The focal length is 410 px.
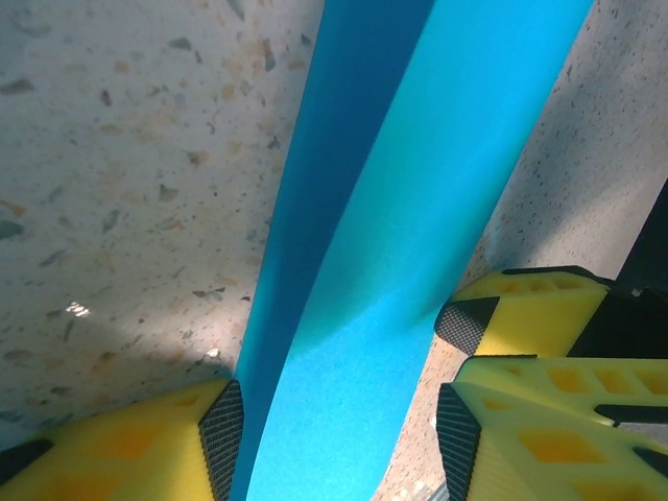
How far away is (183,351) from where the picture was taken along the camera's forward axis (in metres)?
0.08

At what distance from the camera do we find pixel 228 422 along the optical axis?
8.3 centimetres

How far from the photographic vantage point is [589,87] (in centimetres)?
17.0

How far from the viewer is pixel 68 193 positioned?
5.4 centimetres

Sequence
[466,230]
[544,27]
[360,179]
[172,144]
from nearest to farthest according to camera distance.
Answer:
1. [172,144]
2. [360,179]
3. [544,27]
4. [466,230]

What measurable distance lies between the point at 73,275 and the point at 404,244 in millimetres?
80

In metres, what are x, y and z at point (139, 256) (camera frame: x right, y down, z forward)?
(-0.031, 0.001, 0.065)

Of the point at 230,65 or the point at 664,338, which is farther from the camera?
the point at 664,338

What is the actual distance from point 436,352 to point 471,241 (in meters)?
0.06

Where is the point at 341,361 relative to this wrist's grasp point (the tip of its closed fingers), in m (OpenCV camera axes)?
(0.001, -0.004, 0.016)

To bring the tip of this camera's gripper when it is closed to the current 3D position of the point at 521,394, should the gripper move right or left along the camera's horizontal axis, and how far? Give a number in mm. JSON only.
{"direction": "right", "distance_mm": 51}

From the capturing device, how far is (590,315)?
159mm

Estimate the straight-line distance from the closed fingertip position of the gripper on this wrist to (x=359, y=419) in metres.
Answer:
0.05

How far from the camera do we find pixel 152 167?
6.1 centimetres

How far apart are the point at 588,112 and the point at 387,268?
139 mm

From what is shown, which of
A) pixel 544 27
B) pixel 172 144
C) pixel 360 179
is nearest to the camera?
pixel 172 144

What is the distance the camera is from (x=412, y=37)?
77 mm

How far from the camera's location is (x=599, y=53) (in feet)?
0.53

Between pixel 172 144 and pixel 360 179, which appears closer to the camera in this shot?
pixel 172 144

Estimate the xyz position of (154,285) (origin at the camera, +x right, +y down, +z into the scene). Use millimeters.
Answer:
(-31, 6, 69)

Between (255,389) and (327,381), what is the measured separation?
0.074ft

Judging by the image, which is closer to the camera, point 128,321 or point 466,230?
point 128,321

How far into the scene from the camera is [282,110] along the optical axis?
0.07 metres

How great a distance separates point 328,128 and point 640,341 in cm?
15.9

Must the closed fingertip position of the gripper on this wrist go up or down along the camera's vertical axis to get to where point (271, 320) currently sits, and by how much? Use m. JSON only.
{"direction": "up", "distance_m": 0.019}

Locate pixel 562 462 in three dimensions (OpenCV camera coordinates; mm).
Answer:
(33, 31, 59)

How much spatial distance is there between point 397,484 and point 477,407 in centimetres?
18.1
